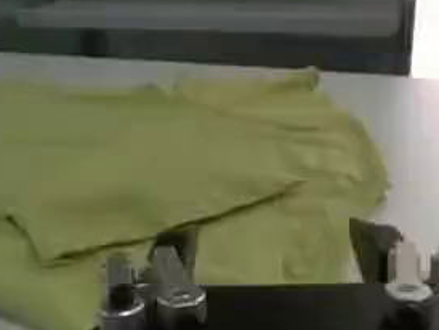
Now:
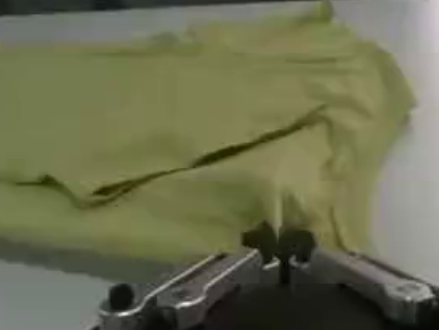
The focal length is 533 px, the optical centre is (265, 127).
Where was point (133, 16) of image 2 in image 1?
[114, 66]
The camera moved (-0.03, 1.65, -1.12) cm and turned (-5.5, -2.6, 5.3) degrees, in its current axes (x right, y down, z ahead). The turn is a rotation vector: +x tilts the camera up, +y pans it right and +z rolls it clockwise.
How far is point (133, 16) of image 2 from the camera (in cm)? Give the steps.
In image 1: (114, 66)
Lens distortion: small
With the camera's turn undone = (114, 66) rotated by (5.5, 2.6, -5.3) degrees = (130, 28)
Disparity in y = 28 - 16 = 12 px
Pixels from centre = 28 - 127 = -99 px
Depth = (focal length * move down - pixels from centre * move ahead) / disparity = (533 * 1.65 - (-99) * (-1.12)) / 12 = (879.45 - 110.88) / 12 = 768.57 / 12 = 64.0 cm
